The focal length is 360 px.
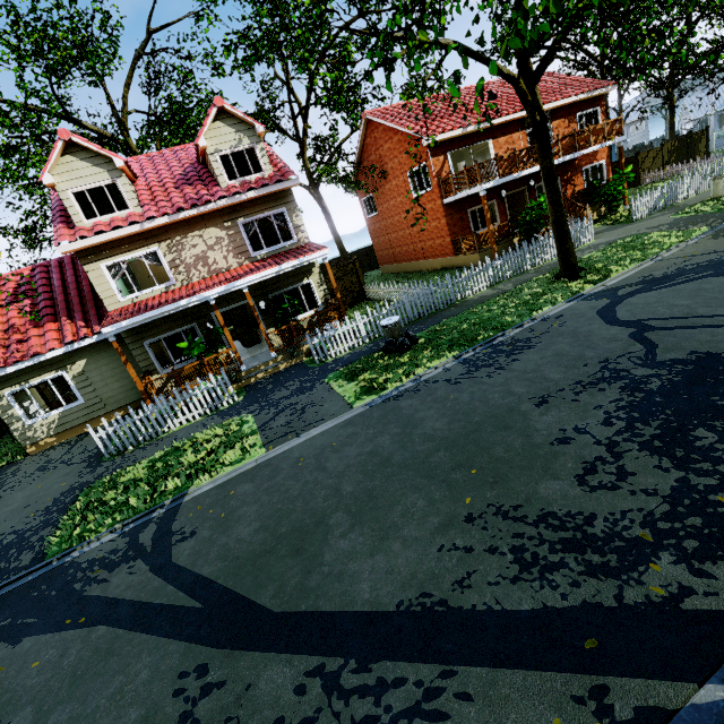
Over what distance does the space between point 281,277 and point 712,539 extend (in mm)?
14412

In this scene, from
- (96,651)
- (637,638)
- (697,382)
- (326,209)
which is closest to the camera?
(637,638)

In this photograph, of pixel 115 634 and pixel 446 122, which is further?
pixel 446 122

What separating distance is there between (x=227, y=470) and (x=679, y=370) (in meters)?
8.79

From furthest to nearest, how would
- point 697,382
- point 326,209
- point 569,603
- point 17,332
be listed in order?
point 326,209
point 17,332
point 697,382
point 569,603

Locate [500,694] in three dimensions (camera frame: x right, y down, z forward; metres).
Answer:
(1.14, 2.72, 2.97)

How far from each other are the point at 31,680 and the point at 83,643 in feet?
1.91

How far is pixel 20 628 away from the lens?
18.1 ft

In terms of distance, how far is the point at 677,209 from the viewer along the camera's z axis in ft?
55.1

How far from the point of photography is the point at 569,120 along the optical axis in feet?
70.2

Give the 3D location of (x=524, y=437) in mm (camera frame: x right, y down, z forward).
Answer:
(2596, 1203, 5789)

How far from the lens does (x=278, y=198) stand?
14516 mm

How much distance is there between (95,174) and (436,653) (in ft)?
52.2

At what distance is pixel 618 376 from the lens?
21.3 ft

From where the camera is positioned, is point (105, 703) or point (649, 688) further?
point (105, 703)

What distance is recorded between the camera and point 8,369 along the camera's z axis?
12.6 metres

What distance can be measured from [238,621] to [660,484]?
5.28 meters

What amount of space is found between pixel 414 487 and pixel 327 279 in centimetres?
1550

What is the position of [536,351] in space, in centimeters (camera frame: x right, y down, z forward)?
(408, -25, 845)

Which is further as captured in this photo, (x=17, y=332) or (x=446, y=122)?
(x=446, y=122)

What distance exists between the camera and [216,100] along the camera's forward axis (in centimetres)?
1282

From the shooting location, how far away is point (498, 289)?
46.6 feet

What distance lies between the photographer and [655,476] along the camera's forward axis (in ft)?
14.3
